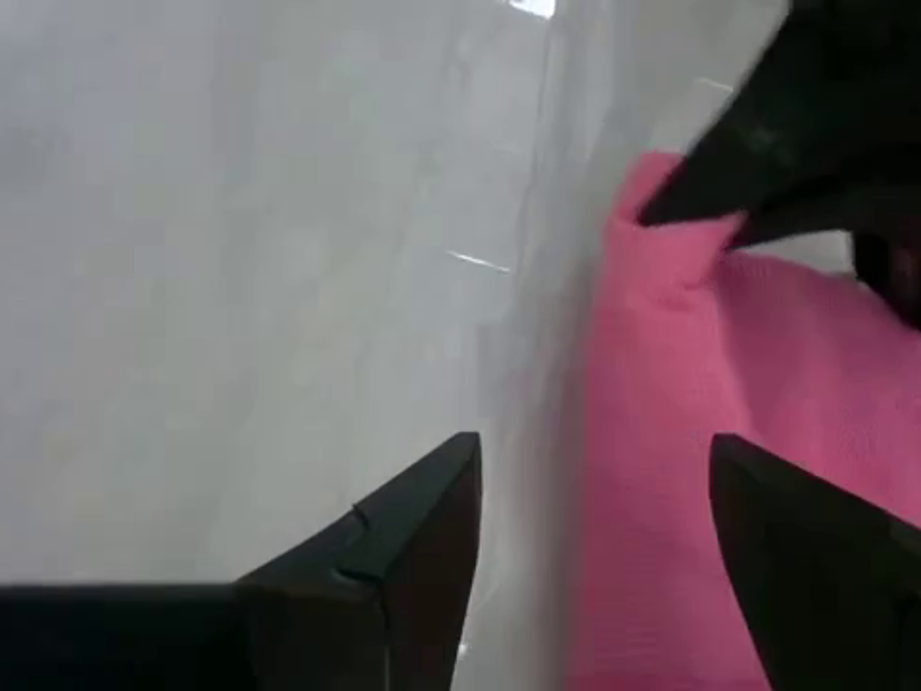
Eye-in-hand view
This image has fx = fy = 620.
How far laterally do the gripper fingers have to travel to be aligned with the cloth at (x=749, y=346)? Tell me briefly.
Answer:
59 millimeters to the right, roughly.
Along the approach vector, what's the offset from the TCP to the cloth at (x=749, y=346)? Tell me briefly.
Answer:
94 millimeters.
